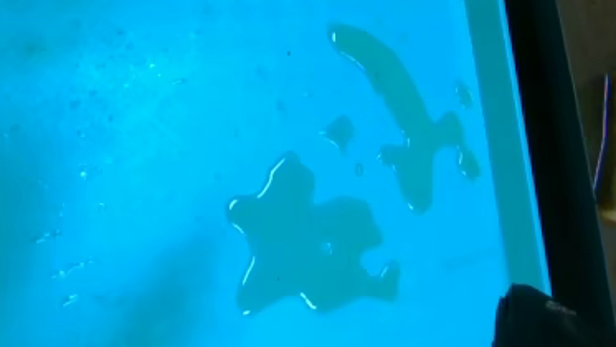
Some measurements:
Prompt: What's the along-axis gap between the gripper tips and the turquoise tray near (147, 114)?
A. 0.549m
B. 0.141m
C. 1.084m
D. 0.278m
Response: B

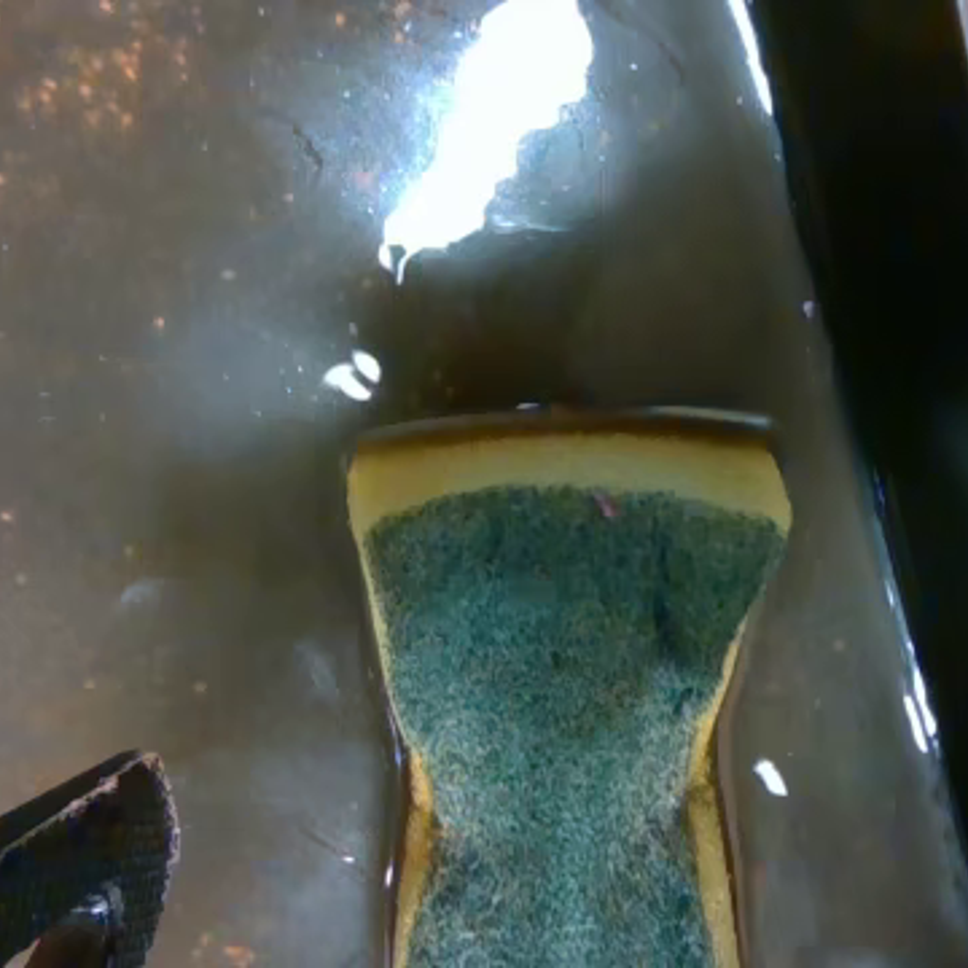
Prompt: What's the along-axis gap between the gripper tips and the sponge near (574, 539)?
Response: 0.014m

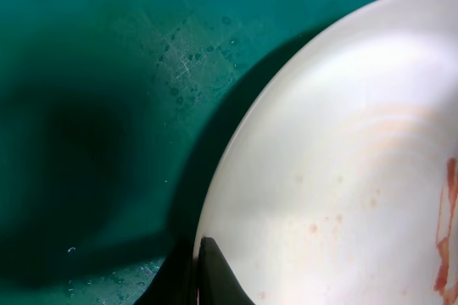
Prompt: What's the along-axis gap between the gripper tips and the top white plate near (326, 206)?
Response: 0.023m

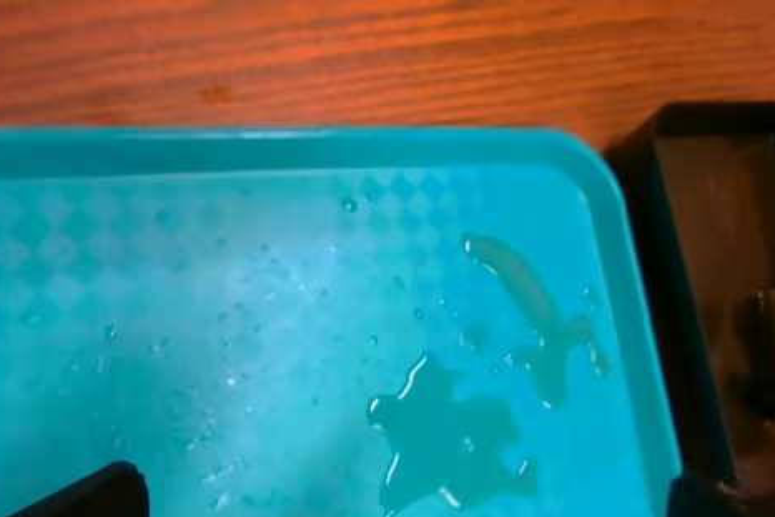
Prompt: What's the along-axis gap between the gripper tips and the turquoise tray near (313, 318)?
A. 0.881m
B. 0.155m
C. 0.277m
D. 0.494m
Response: B

